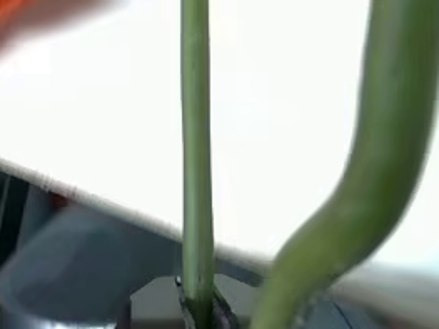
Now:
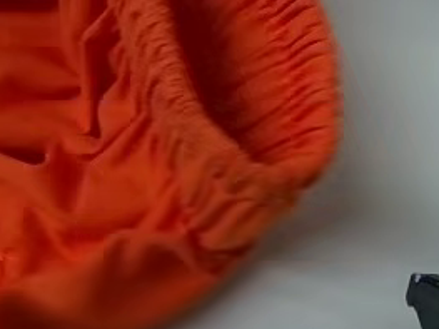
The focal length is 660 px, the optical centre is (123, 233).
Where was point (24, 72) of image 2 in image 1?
out of view
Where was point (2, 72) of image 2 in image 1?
out of view
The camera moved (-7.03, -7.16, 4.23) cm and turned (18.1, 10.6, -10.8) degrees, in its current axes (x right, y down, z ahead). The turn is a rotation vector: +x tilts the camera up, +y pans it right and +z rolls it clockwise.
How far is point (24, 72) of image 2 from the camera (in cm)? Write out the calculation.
Match in image 1: out of view, so can't triangulate
Depth: about 14.4 cm
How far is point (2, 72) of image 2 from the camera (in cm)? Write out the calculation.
Match in image 1: out of view, so can't triangulate
Depth: about 14.5 cm
